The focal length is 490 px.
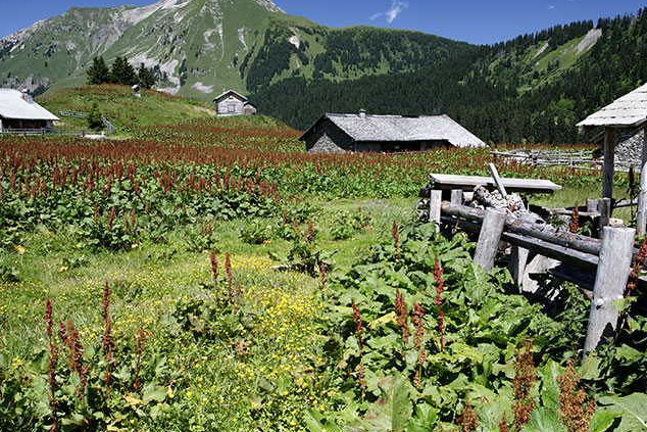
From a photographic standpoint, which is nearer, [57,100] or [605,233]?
[605,233]

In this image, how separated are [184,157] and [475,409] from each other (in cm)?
2470

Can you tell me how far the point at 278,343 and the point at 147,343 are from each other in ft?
5.40

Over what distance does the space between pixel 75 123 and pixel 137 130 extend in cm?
861

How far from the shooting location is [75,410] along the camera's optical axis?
443cm

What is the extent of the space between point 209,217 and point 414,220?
6810mm

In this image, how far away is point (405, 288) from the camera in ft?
20.6

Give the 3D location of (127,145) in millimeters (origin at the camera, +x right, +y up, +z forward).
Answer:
(-12715, 4493, 32952)

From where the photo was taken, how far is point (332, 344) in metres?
5.51

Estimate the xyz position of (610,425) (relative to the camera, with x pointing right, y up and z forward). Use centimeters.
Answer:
(181, -132, 293)

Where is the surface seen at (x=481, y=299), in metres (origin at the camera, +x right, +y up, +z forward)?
(1.85, -0.98, 5.61)

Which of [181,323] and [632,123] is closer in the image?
[181,323]

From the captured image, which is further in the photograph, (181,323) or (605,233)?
(181,323)

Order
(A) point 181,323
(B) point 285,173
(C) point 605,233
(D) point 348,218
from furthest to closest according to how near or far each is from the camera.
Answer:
(B) point 285,173 → (D) point 348,218 → (A) point 181,323 → (C) point 605,233

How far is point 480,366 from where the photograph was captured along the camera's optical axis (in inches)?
167

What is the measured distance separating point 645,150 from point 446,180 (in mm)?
4405

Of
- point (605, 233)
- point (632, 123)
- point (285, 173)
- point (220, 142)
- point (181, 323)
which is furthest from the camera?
point (220, 142)

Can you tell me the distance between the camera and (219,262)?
33.6 feet

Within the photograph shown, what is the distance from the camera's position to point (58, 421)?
4.33m

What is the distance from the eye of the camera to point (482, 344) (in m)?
4.57

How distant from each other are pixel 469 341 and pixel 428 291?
54.1 inches

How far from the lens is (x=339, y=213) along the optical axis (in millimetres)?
15770

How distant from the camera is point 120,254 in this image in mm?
10573
